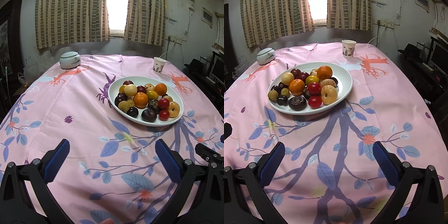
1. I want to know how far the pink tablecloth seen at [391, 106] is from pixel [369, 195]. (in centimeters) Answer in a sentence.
They're about 21.5 cm apart.
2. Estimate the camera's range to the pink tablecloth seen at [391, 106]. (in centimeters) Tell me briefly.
25.3 cm or so.
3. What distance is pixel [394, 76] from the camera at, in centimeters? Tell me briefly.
Close to 34.7 cm.
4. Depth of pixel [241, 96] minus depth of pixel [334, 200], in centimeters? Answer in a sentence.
Pixel [241, 96] is farther by 18.6 cm.
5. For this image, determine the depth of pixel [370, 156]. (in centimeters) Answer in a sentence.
I'd estimate 17.8 cm.
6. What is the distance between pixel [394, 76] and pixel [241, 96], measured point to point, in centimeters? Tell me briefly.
Close to 62.0 cm.
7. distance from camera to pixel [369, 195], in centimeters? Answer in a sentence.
Pixel [369, 195] sits about 12.8 cm away.
